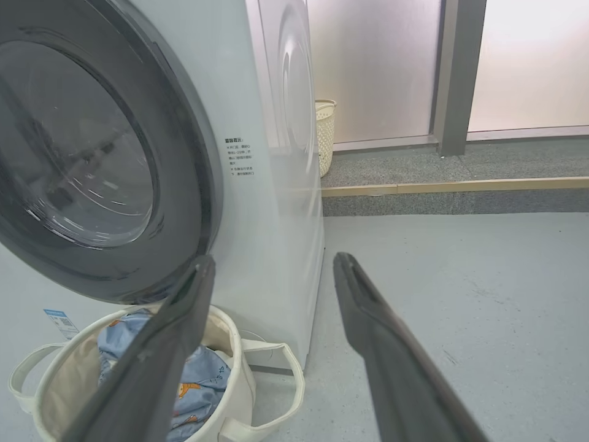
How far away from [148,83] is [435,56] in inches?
48.07

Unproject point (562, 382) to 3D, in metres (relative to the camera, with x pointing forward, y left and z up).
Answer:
(0.536, -0.464, -0.280)

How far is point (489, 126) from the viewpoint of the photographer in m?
1.234

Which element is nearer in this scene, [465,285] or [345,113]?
[465,285]

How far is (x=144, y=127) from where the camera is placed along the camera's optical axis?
1.127 ft

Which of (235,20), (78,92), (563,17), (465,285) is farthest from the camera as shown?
(563,17)

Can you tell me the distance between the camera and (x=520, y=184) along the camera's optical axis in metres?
0.954

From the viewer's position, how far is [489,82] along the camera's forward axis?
1153 millimetres

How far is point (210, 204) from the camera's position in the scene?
1.166 ft

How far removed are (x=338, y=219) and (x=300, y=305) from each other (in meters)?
0.604

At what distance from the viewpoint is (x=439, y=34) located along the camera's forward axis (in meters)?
1.141

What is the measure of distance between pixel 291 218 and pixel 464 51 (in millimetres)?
973

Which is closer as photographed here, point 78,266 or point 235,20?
point 235,20

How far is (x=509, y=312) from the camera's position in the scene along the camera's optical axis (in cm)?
67.8

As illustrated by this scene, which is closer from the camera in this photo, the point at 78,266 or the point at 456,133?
the point at 78,266

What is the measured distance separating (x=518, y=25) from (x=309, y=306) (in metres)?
1.183

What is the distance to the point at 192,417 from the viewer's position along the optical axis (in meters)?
0.382

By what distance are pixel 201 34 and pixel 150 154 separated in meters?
0.151

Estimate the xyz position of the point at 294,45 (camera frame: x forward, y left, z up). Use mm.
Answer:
(463, 2, 270)

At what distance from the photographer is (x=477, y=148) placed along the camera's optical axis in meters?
1.214

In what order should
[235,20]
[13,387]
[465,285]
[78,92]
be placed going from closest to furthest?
1. [235,20]
2. [78,92]
3. [13,387]
4. [465,285]

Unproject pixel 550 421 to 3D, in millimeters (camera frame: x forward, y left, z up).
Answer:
(486, -404, -317)

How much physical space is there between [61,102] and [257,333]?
0.471 metres
